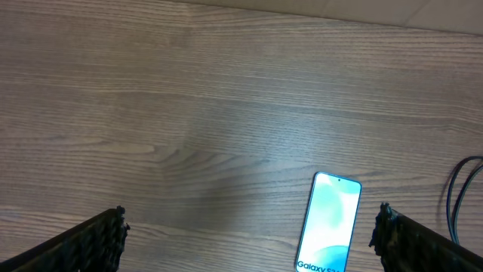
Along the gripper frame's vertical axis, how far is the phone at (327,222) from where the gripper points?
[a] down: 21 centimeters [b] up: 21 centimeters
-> a
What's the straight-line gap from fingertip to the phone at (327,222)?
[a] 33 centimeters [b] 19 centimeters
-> a
